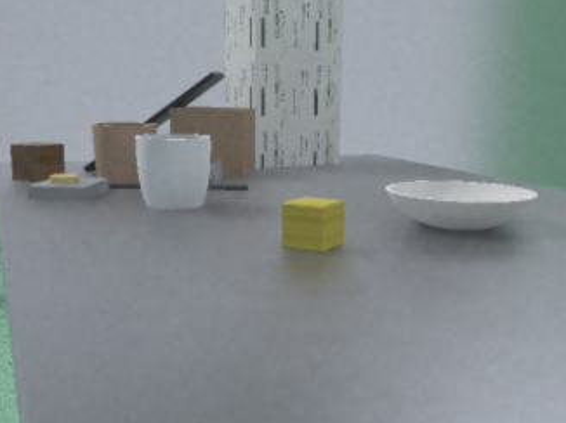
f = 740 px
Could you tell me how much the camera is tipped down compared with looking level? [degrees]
10
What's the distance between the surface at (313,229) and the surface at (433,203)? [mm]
105
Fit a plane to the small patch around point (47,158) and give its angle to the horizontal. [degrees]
90
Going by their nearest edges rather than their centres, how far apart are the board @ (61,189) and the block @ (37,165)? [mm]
56
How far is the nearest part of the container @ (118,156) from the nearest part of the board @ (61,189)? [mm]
55
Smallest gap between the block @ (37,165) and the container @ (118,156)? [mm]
32
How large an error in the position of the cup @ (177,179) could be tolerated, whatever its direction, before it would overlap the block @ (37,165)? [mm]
174
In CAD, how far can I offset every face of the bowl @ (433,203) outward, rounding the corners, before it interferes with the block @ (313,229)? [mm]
70
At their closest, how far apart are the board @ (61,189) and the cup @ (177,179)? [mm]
55
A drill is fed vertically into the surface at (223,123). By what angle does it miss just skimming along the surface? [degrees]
0
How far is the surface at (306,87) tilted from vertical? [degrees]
0
